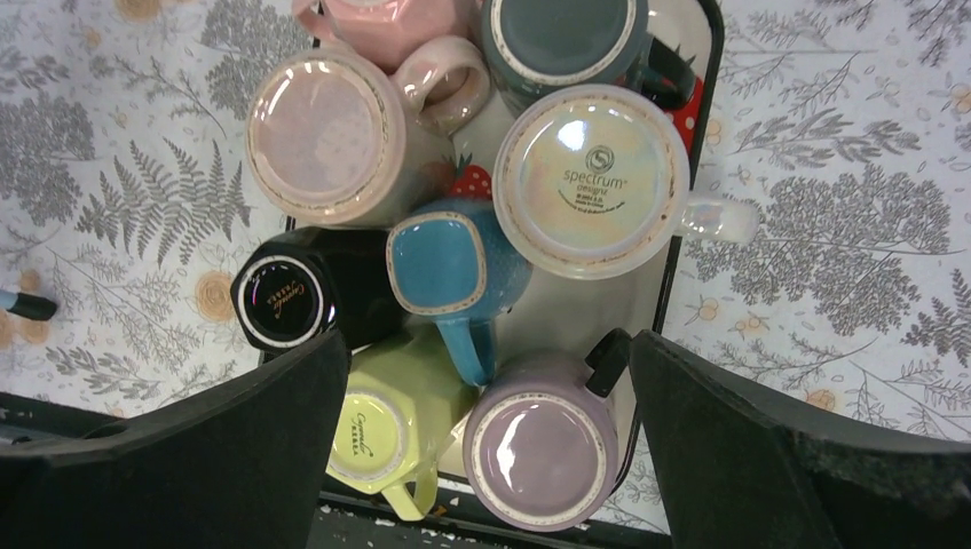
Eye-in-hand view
Q1. Compute the depth of the blue mug at pixel x=459, y=271 in camera coordinates.
(A) 4 inches
(B) 2 inches
(C) 10 inches
(D) 1 inch
A1. (C)

Q2. Is the dark mug at pixel x=561, y=45 further left than the gripper is?
(A) No
(B) Yes
A2. (A)

Q3. Estimate the left/right move needed to align the gripper with the pink mug at pixel x=386, y=28.
(A) right by 2 inches
(B) left by 2 inches
A3. (B)

Q4. What is the current distance between the fingertips and the purple mug at pixel x=541, y=452?
(A) 10 inches
(B) 5 inches
A4. (B)

Q5. quick check: the blue mug at pixel x=459, y=271 left or right of the tool tip
(A) right
(B) left
A5. (B)

Q6. What's the range from the camera to the dark mug at pixel x=561, y=45?
(A) 7 inches
(B) 10 inches
A6. (B)

